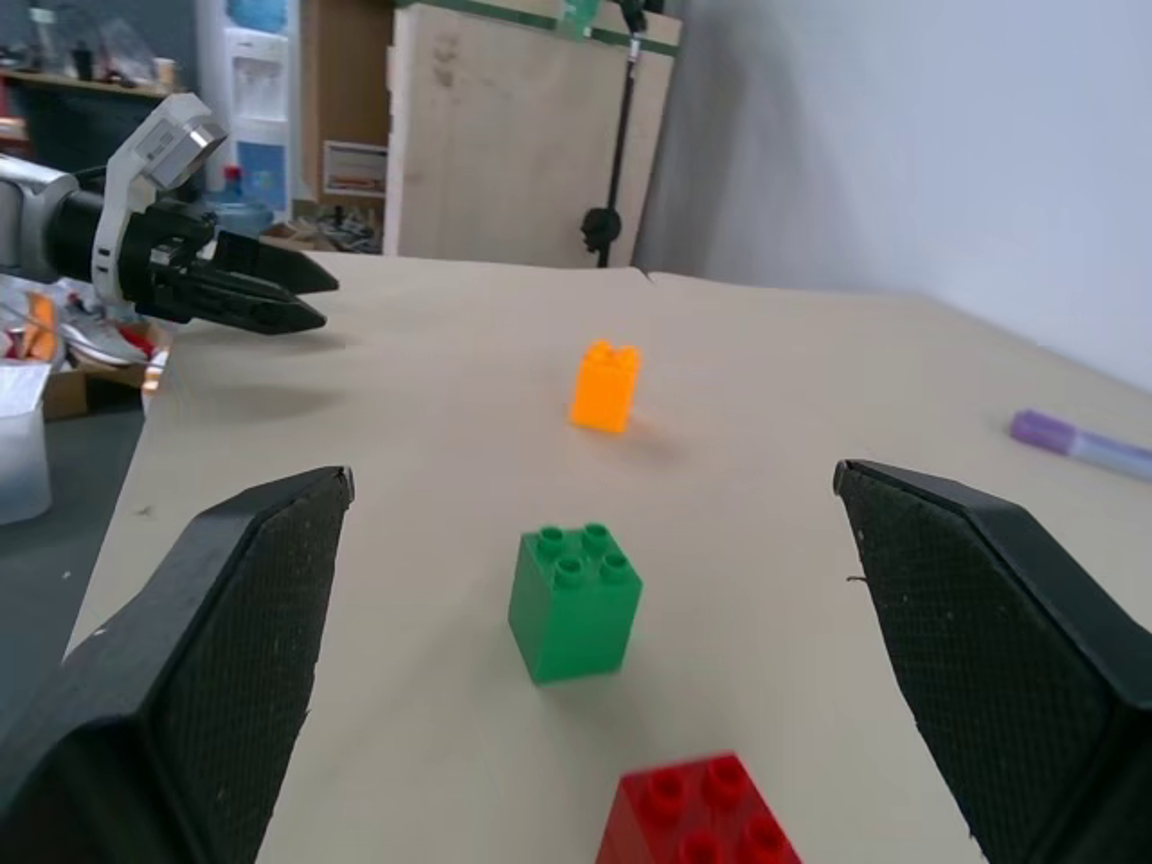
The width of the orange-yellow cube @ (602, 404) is 3.1cm.
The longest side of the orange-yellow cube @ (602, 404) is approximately 4.7cm.
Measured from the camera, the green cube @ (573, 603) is 22.3cm away.
